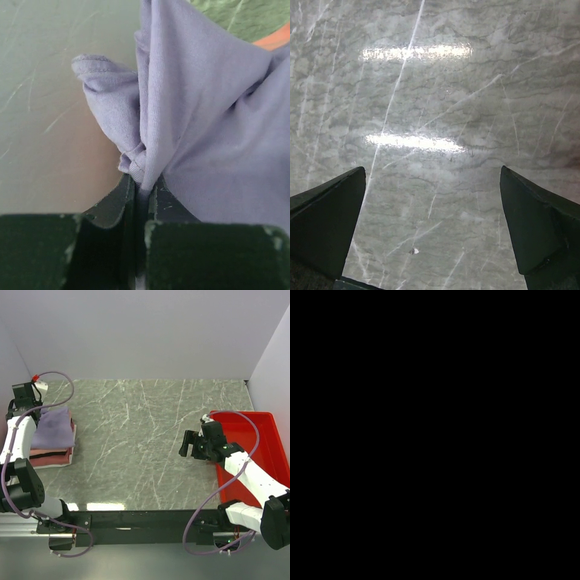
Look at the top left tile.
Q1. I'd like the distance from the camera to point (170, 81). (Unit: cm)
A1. 13.0 centimetres

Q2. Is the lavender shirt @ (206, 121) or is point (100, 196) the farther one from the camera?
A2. point (100, 196)

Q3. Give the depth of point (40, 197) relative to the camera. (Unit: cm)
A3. 22.6 centimetres

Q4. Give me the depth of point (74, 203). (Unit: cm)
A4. 25.8 centimetres

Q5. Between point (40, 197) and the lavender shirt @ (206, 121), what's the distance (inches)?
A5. 6.7 inches

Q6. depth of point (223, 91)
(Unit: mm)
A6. 152 millimetres

